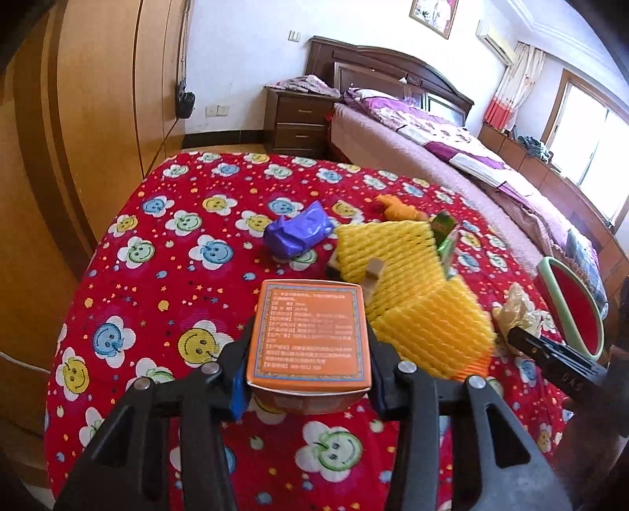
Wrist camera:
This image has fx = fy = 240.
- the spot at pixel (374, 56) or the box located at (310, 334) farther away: The spot at pixel (374, 56).
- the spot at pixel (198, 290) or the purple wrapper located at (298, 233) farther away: The purple wrapper located at (298, 233).
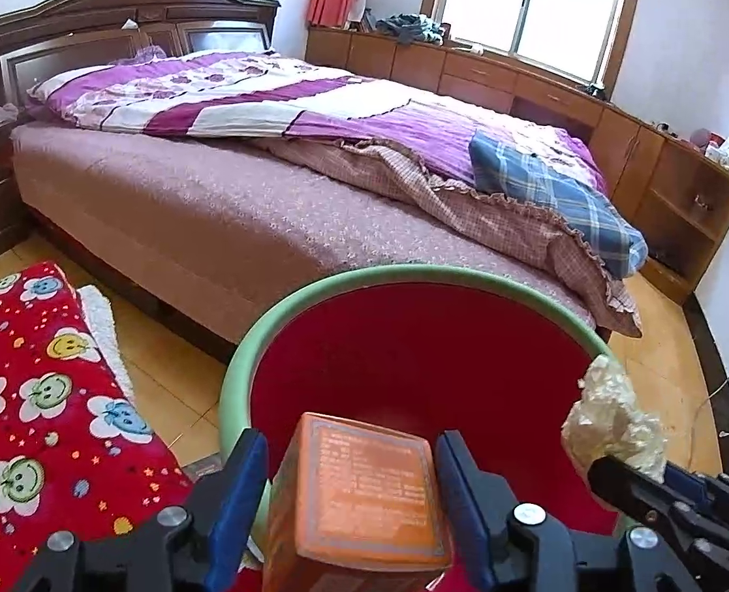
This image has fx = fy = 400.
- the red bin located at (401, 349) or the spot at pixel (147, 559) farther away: The red bin located at (401, 349).
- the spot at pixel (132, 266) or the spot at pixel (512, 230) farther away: The spot at pixel (132, 266).
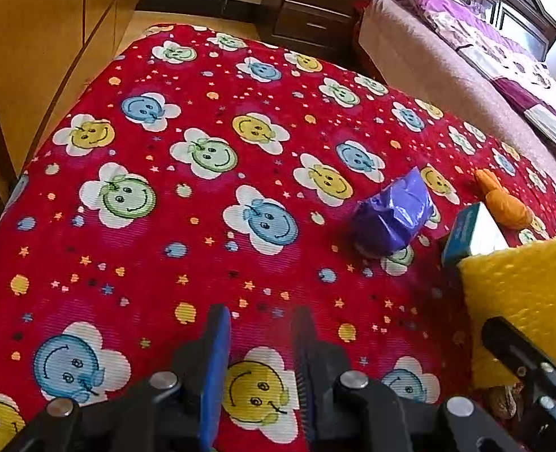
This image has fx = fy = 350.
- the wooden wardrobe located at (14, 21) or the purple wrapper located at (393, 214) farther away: The wooden wardrobe.
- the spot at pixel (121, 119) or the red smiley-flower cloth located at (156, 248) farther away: The spot at pixel (121, 119).
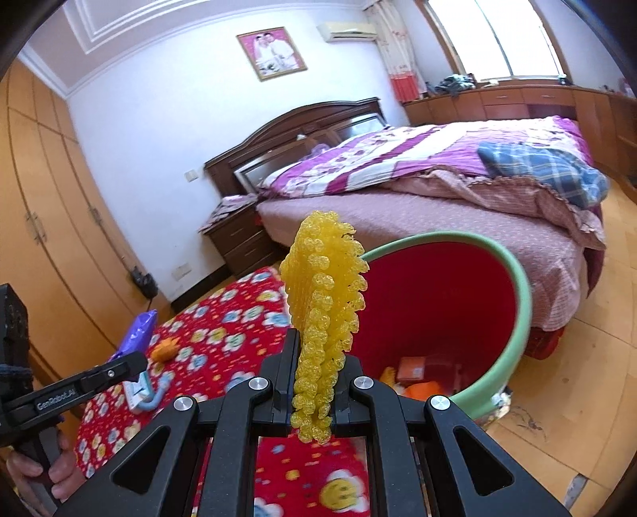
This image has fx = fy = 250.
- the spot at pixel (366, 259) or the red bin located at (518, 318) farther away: The spot at pixel (366, 259).
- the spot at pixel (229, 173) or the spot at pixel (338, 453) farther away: The spot at pixel (229, 173).
